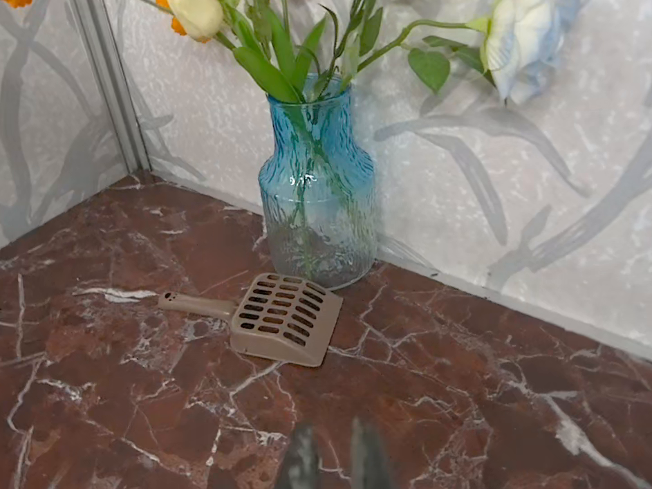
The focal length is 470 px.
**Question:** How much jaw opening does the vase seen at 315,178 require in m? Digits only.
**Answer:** 0.118

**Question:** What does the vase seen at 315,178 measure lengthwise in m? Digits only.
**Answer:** 0.187

